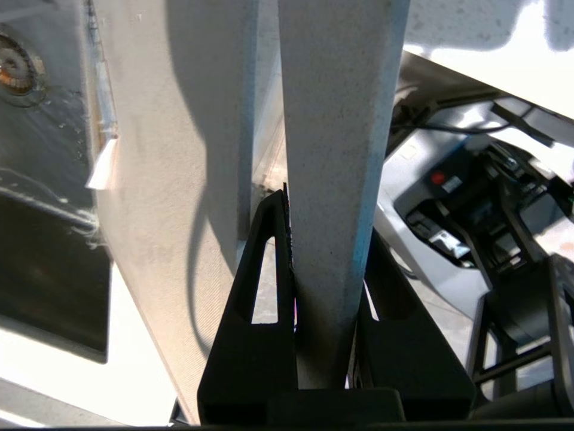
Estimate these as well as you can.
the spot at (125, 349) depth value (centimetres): 46.6
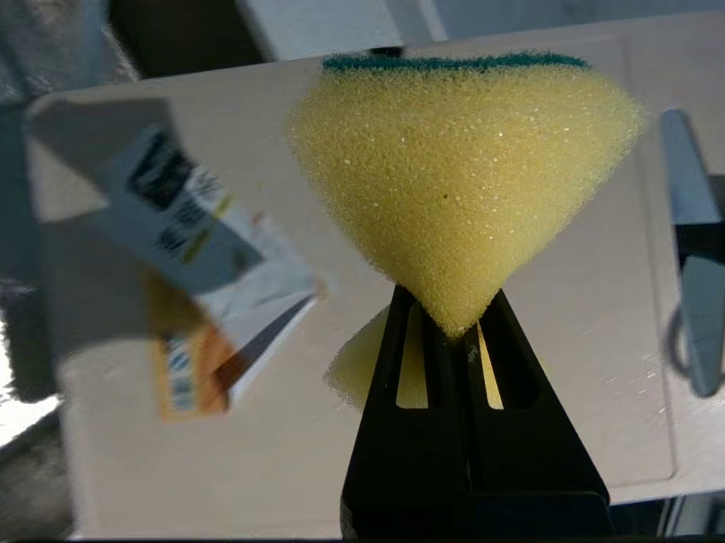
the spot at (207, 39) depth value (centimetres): 49.1
